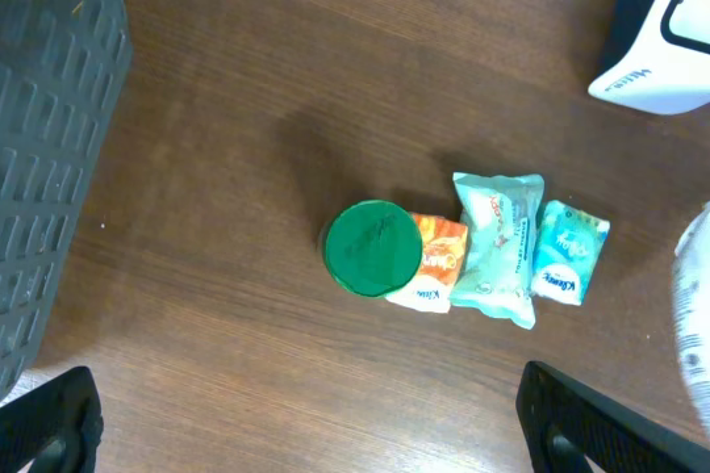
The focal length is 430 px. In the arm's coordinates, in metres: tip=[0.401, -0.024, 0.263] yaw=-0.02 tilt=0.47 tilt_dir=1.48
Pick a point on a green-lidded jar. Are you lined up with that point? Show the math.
Green-lidded jar: at (372, 235)
Going straight down, the gripper lands at: (298, 281)
Error right in the picture ≈ 0.048 m
Error up in the picture ≈ 0.037 m
Picture right, in the arm's axes = (cos(yaw), sin(yaw)) = (cos(-0.02), sin(-0.02)) = (1.000, -0.020)
Picture up, in the arm's axes = (-sin(yaw), cos(yaw)) = (0.020, 1.000)
Move = error right × picture right + error up × picture up = 0.048 × (1.000, -0.020) + 0.037 × (0.020, 1.000) = (0.049, 0.036) m
Goal = tip + move = (0.401, -0.024) + (0.049, 0.036) = (0.450, 0.012) m
Length of the move = √(0.049² + 0.036²) = 0.061 m
Lined up (within 0.02 m)? 0.061 ≥ 0.02, so no
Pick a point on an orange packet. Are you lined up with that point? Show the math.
Orange packet: at (422, 296)
Going straight down, the gripper lands at: (298, 281)
Error right in the picture ≈ 0.098 m
Error up in the picture ≈ -0.009 m
Picture right, in the arm's axes = (cos(yaw), sin(yaw)) = (cos(-0.02), sin(-0.02)) = (1.000, -0.020)
Picture up, in the arm's axes = (-sin(yaw), cos(yaw)) = (0.020, 1.000)
Move = error right × picture right + error up × picture up = 0.098 × (1.000, -0.020) + (-0.009) × (0.020, 1.000) = (0.098, -0.011) m
Goal = tip + move = (0.401, -0.024) + (0.098, -0.011) = (0.499, -0.035) m
Length of the move = √(0.098² + (-0.011)²) = 0.099 m
Lined up (within 0.02 m)? 0.099 ≥ 0.02, so no
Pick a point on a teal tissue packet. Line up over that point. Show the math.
Teal tissue packet: at (575, 231)
Going straight down, the gripper lands at: (298, 281)
Error right in the picture ≈ 0.223 m
Error up in the picture ≈ 0.043 m
Picture right, in the arm's axes = (cos(yaw), sin(yaw)) = (cos(-0.02), sin(-0.02)) = (1.000, -0.020)
Picture up, in the arm's axes = (-sin(yaw), cos(yaw)) = (0.020, 1.000)
Move = error right × picture right + error up × picture up = 0.223 × (1.000, -0.020) + 0.043 × (0.020, 1.000) = (0.224, 0.039) m
Goal = tip + move = (0.401, -0.024) + (0.224, 0.039) = (0.625, 0.015) m
Length of the move = √(0.224² + 0.039²) = 0.227 m
Already lined up (within 0.02 m)? 0.227 ≥ 0.02, so no
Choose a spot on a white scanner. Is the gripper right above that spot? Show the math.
White scanner: at (665, 65)
Going straight down, the gripper lands at: (298, 281)
Error right in the picture ≈ 0.273 m
Error up in the picture ≈ 0.168 m
Picture right, in the arm's axes = (cos(yaw), sin(yaw)) = (cos(-0.02), sin(-0.02)) = (1.000, -0.020)
Picture up, in the arm's axes = (-sin(yaw), cos(yaw)) = (0.020, 1.000)
Move = error right × picture right + error up × picture up = 0.273 × (1.000, -0.020) + 0.168 × (0.020, 1.000) = (0.276, 0.163) m
Goal = tip + move = (0.401, -0.024) + (0.276, 0.163) = (0.677, 0.139) m
Length of the move = √(0.276² + 0.163²) = 0.321 m
Lined up (within 0.02 m)? 0.321 ≥ 0.02, so no
